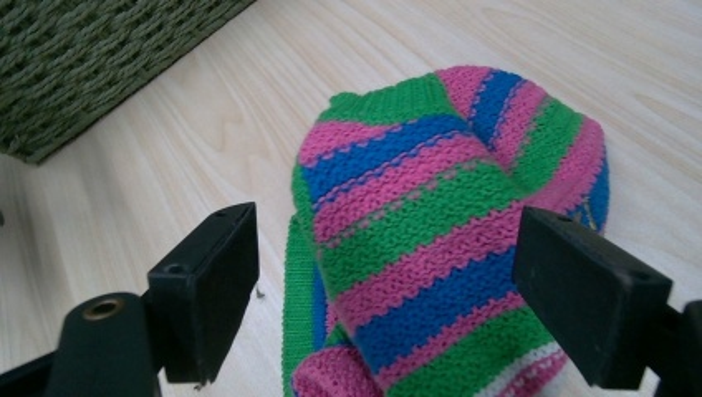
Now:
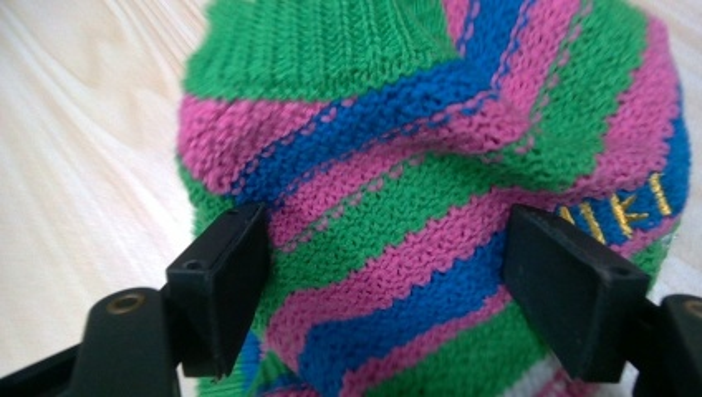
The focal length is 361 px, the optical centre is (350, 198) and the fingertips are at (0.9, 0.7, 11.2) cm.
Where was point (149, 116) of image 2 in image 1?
[257, 172]
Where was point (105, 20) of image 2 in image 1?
[232, 110]
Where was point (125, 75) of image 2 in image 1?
[242, 145]
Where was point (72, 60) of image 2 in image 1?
[209, 135]
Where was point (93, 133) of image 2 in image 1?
[220, 183]
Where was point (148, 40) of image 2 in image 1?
[259, 122]
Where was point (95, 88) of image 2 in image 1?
[222, 153]
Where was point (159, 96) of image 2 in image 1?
[264, 159]
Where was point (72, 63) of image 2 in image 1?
[209, 138]
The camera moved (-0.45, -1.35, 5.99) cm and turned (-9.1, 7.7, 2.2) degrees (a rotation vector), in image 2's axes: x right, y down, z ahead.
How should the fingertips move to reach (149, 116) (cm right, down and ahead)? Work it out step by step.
Match in image 1: (257, 172)
Lens distortion: small
With the camera's turn undone = (257, 172) rotated by (9.1, -7.7, -2.2) degrees = (198, 115)
Shift in x = 198 - 149 = 49 px
Pixels from centre = 198 - 350 = -152 px
Depth = (focal length * move right - pixels from centre * move ahead) / shift = (361 * (-0.45) - (-152) * 5.99) / 49 = (-162.45 - (-910.48)) / 49 = 748.03 / 49 = 15.3 cm
Right of the camera = (x - centre x) * depth / focal length = (149 - 350) * 15.3 / 361 = -8.5 cm
Down from the camera = (y - centre y) * depth / focal length = (116 - 198) * 15.3 / 361 = -3.5 cm
Offset = (right, down, depth) - fingertips = (-8.5, -3.5, 15.3) - (0.9, 0.7, 11.2) = (-9.4, -4.2, 4.1) cm
Would the fingertips close on that exact spot? no
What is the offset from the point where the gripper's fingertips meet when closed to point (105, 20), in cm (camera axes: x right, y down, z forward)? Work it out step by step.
Match in image 1: (232, 110)
Lens distortion: small
With the camera's turn undone = (232, 110) rotated by (9.1, -7.7, -2.2) degrees = (162, 45)
Shift in x = 162 - 105 = 57 px
Pixels from centre = 162 - 350 = -188 px
Depth = (focal length * move right - pixels from centre * move ahead) / shift = (361 * (-0.45) - (-188) * 5.99) / 57 = (-162.45 - (-1126.12)) / 57 = 963.67 / 57 = 16.9 cm
Right of the camera ≈ -11.6 cm
Down from the camera ≈ -8.4 cm
Offset = (right, down, depth) - fingertips = (-11.6, -8.4, 16.9) - (0.9, 0.7, 11.2) = (-12.5, -9.1, 5.7) cm
Would the fingertips close on that exact spot? no
